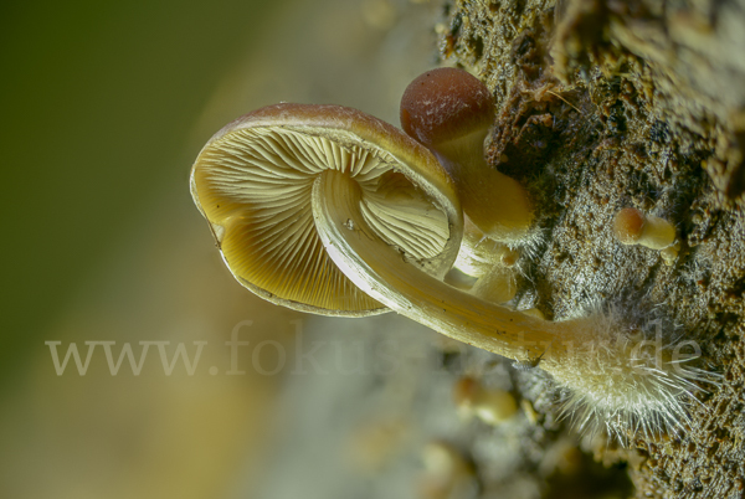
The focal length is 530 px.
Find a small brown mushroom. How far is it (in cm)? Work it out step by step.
Position in the image: (462, 152)
Edge pixels: (425, 73), (515, 241)
Apparent size = sqrt((515 - 425)^2 + (241 - 73)^2) = 191 px
Actual size: about 1.6 cm
Distance = focal length * actual size / apparent size = 530 * 1.6 / 191 = 4.4 cm
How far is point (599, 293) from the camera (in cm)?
4.4
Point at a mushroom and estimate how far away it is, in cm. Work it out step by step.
Position in the image: (396, 252)
Edge pixels: (210, 144), (683, 412)
Apparent size = sqrt((683 - 210)^2 + (412 - 144)^2) = 544 px
Actual size: about 4.4 cm
Distance = focal length * actual size / apparent size = 530 * 4.4 / 544 = 4.3 cm
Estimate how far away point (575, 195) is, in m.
0.05
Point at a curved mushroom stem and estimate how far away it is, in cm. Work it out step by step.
Position in the image: (420, 284)
Edge pixels: (313, 210), (561, 354)
Apparent size = sqrt((561 - 313)^2 + (354 - 210)^2) = 287 px
Actual size: about 2.3 cm
Distance = focal length * actual size / apparent size = 530 * 2.3 / 287 = 4.2 cm
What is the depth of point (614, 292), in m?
0.04
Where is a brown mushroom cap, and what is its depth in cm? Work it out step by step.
Position in the image: (281, 190)
Edge pixels: (191, 190), (460, 212)
Apparent size = sqrt((460 - 191)^2 + (212 - 190)^2) = 270 px
Actual size: about 2.3 cm
Distance = focal length * actual size / apparent size = 530 * 2.3 / 270 = 4.5 cm
